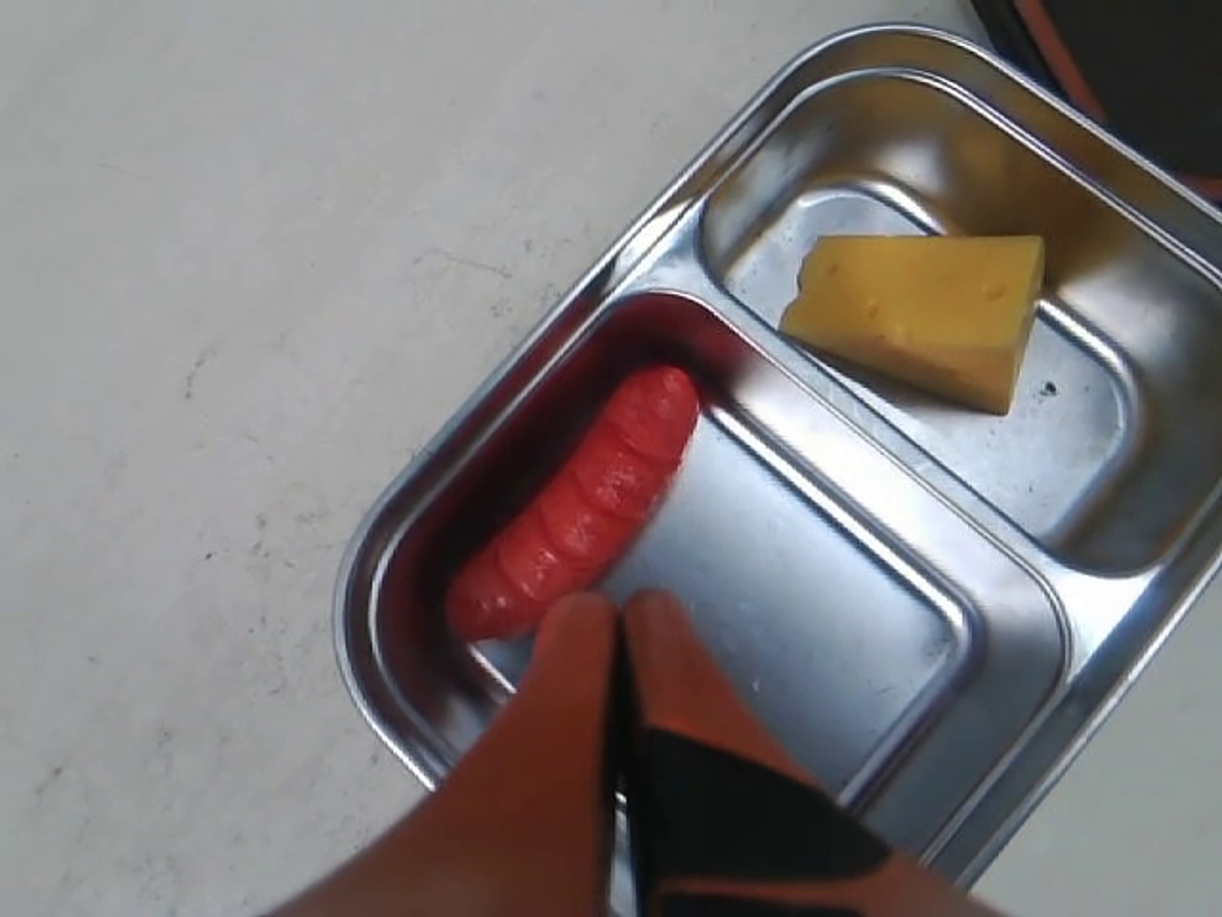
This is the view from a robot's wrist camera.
Q1. From where this photo was taken, how far away is the cheese?
A1. About 250 mm from the camera.

Q2. In this picture, how far from the camera is the sausage located at [587, 514]?
A2. Depth: 251 mm.

Q3. wondering how long the sausage located at [587, 514] is
A3. Roughly 93 mm.

Q4. In the real world, how wide is the cheese?
A4. Close to 39 mm.

Q5. What does the sausage located at [587, 514] measure across?
A5. 28 mm or so.

Q6. How long is the cheese, as best you can tell?
A6. Somewhere around 69 mm.

